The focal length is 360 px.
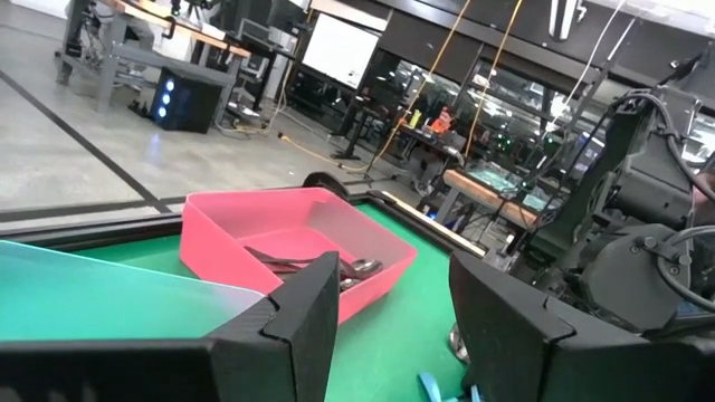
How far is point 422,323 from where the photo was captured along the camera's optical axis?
46.4 centimetres

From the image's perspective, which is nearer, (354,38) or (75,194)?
(75,194)

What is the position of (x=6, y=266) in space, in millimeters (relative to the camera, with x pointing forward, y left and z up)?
(213, 211, -37)

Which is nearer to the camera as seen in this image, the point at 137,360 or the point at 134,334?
the point at 137,360

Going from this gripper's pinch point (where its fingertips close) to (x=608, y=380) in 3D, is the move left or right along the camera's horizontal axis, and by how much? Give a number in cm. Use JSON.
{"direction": "right", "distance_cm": 2.2}

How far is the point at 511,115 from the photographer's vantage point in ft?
14.65

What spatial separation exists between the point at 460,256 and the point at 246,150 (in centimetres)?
333.3

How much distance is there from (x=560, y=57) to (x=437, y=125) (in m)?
1.78

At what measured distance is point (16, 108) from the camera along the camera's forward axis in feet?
6.94

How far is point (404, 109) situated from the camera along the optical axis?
370.5 centimetres

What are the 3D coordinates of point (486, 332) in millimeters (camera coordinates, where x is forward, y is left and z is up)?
(81, -28, -29)

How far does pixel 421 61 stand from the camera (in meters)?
4.74

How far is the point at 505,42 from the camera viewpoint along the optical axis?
4398 millimetres

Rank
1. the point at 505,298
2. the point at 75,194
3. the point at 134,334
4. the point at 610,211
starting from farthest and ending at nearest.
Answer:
the point at 75,194
the point at 610,211
the point at 134,334
the point at 505,298

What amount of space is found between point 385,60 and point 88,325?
505.2 centimetres

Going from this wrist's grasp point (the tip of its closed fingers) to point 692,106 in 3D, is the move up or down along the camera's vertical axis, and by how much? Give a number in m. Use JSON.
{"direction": "up", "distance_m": 0.129}

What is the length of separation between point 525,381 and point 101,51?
3.54m

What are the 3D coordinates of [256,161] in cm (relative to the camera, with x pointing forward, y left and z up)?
(310.1, 89.9, 36.9)

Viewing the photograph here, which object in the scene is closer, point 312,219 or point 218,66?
point 312,219

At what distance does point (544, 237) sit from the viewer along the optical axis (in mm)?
665

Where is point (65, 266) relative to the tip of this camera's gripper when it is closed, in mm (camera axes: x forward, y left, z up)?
(116, 197, -20)

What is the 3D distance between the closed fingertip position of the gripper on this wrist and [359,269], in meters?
0.37

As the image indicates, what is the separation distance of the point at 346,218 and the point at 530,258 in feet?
1.31

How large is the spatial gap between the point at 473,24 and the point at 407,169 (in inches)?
78.60

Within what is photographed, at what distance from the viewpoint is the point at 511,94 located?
4476 mm

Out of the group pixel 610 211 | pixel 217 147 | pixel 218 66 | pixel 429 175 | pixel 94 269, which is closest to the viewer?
pixel 94 269

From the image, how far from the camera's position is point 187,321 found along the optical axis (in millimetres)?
258
